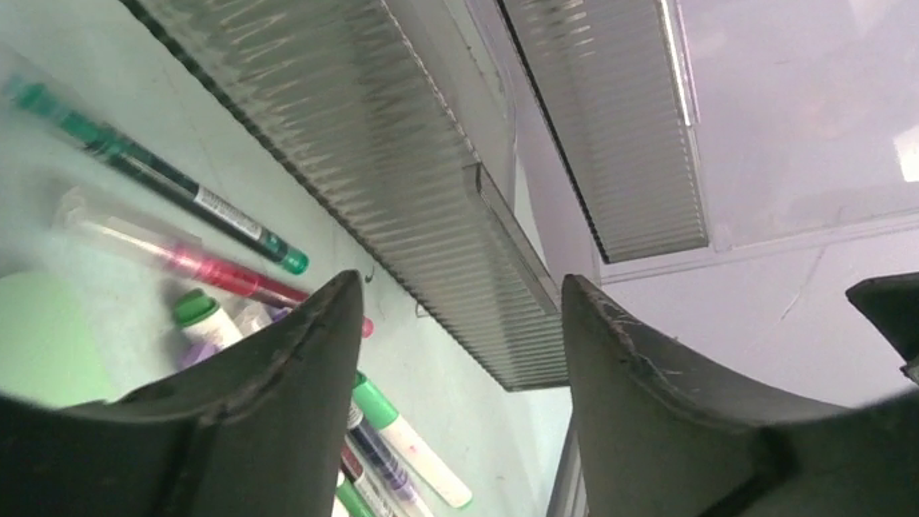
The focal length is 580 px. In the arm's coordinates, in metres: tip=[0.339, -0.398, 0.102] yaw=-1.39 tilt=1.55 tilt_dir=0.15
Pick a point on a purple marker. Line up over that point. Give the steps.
Purple marker: pixel (368, 444)
Going straight down, the gripper lands at: (199, 347)
Gap right in the image ≈ 0.097 m
Gap up in the image ≈ -0.003 m
Image right, in the arm's axes = (cos(yaw), sin(yaw)) = (cos(-1.39), sin(-1.39)) = (0.180, -0.984)
Image up, in the arm's axes = (-sin(yaw), cos(yaw)) = (0.984, 0.180)
Move = gap right × image right + gap up × image up = 0.097 × (0.180, -0.984) + (-0.003) × (0.984, 0.180) = (0.015, -0.096) m
Target = tip + move = (0.339, -0.398) + (0.015, -0.096) = (0.354, -0.494) m
Length of the move = √(0.015² + (-0.096)²) = 0.097 m
Lined up before the move (within 0.02 m)? 0.097 ≥ 0.02, so no
